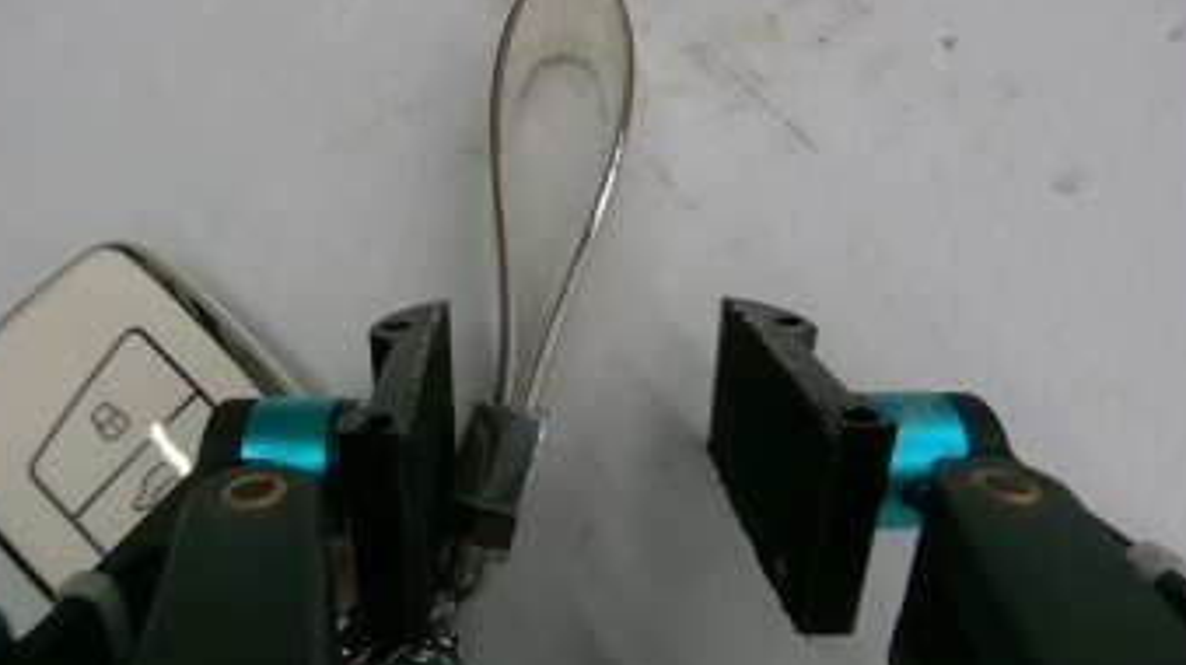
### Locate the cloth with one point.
I can't see the cloth here.

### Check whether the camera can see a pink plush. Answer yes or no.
no

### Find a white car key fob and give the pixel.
(82,425)

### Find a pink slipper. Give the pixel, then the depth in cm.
I can't see the pink slipper here.

